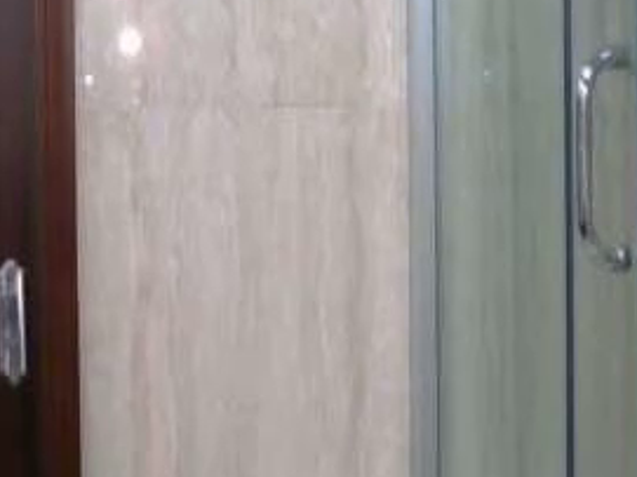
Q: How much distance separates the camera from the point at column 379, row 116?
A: 1.182 m
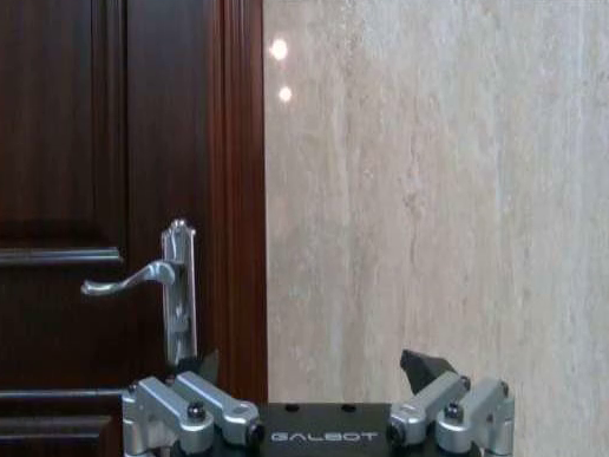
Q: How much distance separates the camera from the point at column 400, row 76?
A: 0.395 m
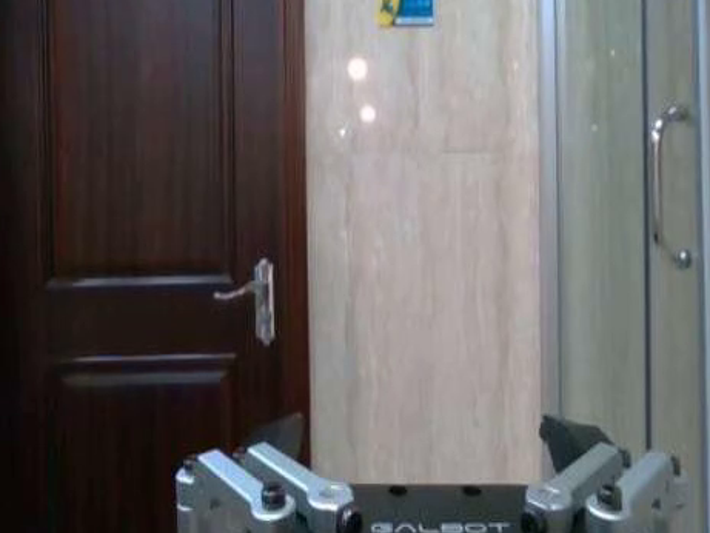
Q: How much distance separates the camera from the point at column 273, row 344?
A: 1.168 m
